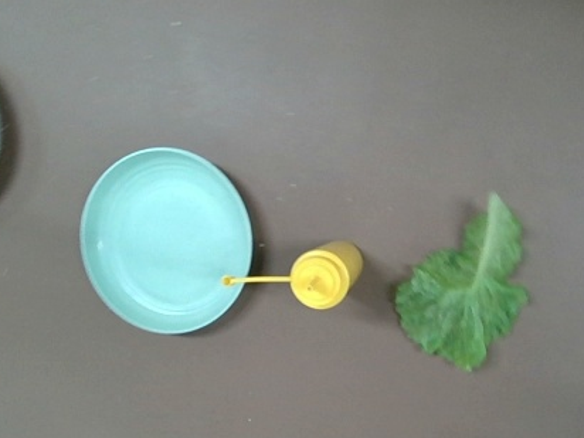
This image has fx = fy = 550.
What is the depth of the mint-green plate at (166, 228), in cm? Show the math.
Real span ≈ 19.8 cm
Edges: (166, 148), (166, 332)
Span in pixels = 332 - 148 = 184 px
Distance from the camera = focal length × real span / span in pixels = 550 × 19.8 / 184 = 59.2 cm
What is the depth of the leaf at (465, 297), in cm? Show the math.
Real span ≈ 13.9 cm
Edges: (420, 343), (521, 242)
Span in pixels = √((521 - 420)² + (343 - 242)²) = 143 px
Distance from the camera = focal length × real span / span in pixels = 550 × 13.9 / 143 = 53.5 cm
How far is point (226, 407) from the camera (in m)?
0.627
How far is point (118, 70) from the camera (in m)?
0.594
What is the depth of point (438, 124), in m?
0.534
